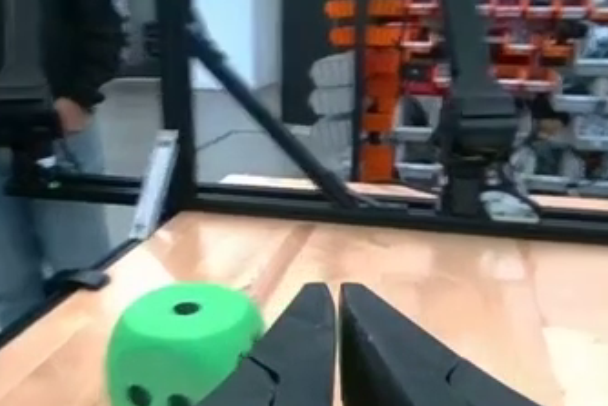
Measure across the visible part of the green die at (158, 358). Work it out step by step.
Physical span ≈ 9.9 cm
Opposite edges: (111, 400), (236, 291)
Apparent span = √((236 - 111)² + (400 - 291)²) = 166 px
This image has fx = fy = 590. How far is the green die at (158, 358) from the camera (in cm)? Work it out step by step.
Depth = focal length × physical span / apparent span = 590 × 9.9 / 166 = 35.2 cm
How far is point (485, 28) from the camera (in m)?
0.68
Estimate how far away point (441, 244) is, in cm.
66.6
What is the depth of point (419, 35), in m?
2.31
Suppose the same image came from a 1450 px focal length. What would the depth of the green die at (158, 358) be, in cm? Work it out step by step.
Depth = focal length × physical span / apparent span = 1450 × 9.9 / 166 = 86.5 cm
